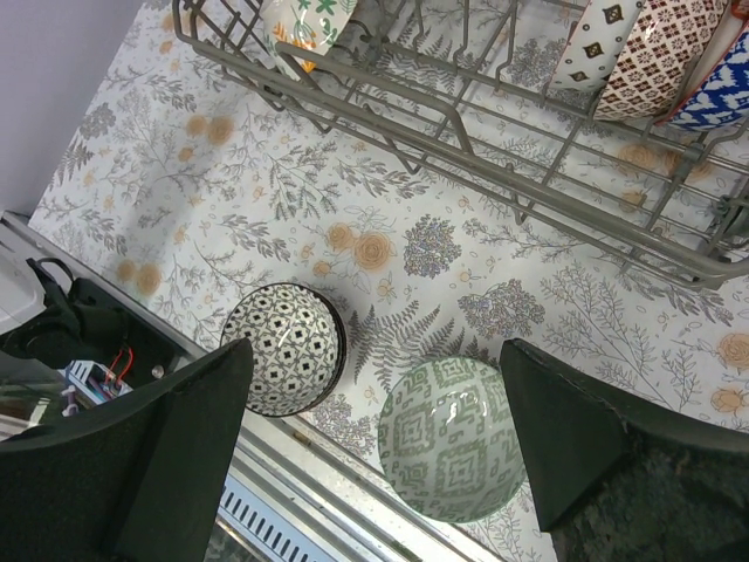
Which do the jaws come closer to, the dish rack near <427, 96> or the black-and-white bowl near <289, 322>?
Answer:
Go with the dish rack.
